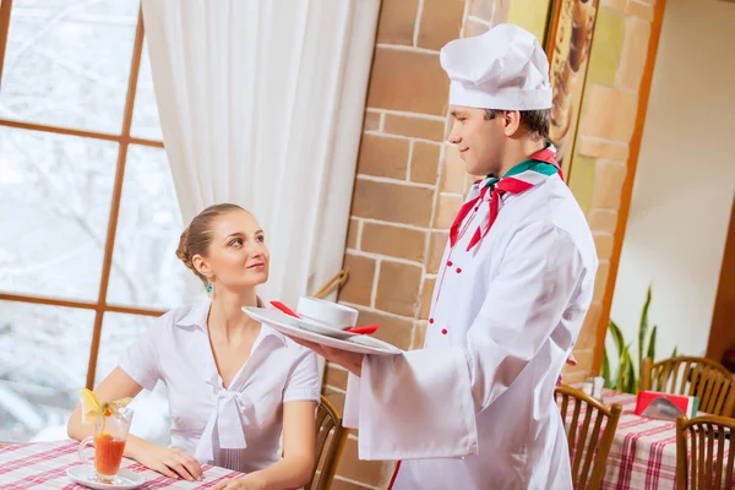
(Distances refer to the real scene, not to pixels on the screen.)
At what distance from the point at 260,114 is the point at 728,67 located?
301 cm

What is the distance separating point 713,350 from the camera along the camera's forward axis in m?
5.11

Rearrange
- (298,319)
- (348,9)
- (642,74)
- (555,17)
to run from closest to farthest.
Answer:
(298,319)
(348,9)
(555,17)
(642,74)

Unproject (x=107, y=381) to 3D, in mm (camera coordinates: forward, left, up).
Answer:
(2467, 608, -319)

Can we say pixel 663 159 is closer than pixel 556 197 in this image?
No

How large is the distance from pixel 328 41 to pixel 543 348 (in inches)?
59.6

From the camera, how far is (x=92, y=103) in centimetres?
317

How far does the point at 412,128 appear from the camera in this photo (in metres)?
3.12

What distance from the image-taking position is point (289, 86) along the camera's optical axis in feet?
10.2

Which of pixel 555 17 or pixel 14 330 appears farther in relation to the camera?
pixel 555 17

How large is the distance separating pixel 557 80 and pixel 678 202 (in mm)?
1632

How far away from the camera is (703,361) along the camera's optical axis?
14.7 ft

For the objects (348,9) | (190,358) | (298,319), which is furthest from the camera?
(348,9)

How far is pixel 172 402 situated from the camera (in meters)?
2.42

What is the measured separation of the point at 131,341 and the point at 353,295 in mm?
703

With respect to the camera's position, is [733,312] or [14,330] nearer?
[14,330]

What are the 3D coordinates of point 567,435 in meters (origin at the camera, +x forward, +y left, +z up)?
(3.41, -0.65, -0.61)

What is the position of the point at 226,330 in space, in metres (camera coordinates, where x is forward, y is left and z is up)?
(2.47, 0.33, -0.20)

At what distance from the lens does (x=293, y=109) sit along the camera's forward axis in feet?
10.2

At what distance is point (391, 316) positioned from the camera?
317cm

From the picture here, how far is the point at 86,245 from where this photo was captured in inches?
126

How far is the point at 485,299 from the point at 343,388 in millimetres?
1456

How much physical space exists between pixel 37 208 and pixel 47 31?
53 centimetres
